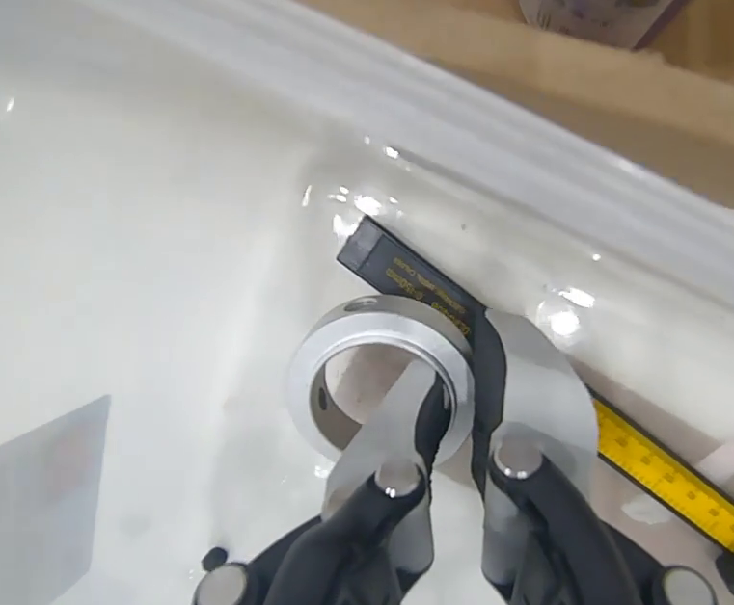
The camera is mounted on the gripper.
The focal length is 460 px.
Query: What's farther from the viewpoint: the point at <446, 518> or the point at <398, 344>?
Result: point at <446, 518>
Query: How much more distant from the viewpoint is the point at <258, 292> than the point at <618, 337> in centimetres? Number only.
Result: 3.0
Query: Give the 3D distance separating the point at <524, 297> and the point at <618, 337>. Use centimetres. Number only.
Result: 3.2
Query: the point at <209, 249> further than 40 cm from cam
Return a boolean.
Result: False
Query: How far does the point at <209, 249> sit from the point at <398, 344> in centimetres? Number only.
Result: 7.7
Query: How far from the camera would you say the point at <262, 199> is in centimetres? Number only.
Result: 15.4
